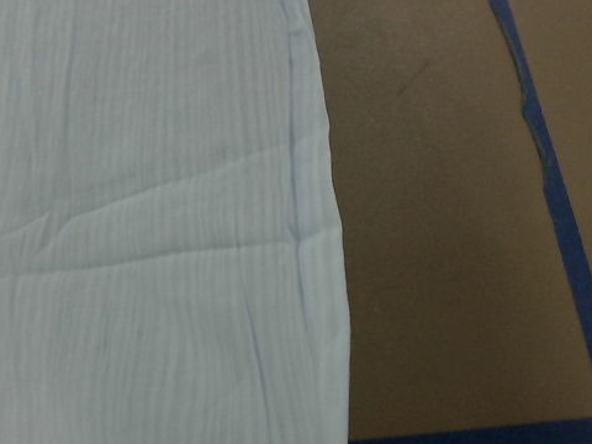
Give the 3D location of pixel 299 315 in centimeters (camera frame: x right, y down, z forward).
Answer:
(0.1, 3.9, 24.0)

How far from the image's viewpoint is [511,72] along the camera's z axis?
0.279m

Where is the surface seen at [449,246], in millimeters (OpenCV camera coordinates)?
(67, 10, 252)

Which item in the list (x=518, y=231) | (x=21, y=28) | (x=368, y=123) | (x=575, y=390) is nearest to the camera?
(x=575, y=390)

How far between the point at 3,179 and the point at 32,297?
6.5 cm

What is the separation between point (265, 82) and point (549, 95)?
0.449 ft

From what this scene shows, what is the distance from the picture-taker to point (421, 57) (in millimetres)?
285

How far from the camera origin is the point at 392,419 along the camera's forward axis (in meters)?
0.229

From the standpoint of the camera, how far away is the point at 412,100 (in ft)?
0.910

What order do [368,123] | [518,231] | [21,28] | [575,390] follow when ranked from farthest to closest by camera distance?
[21,28] → [368,123] → [518,231] → [575,390]

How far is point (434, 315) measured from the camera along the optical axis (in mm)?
242

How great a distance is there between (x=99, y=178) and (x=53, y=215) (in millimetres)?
27

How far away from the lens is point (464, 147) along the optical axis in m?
0.267

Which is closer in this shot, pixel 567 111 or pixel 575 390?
pixel 575 390

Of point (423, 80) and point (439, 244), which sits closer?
point (439, 244)

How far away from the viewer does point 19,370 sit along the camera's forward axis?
0.245 meters

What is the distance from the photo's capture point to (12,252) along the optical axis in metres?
0.264

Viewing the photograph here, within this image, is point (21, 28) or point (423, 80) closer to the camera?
point (423, 80)

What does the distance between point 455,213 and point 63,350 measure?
0.183 metres

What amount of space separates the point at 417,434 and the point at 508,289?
7.1 cm

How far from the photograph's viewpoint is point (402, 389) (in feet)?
0.764

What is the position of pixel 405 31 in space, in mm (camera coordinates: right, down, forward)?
(56, -98, 291)

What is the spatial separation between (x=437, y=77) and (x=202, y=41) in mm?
122
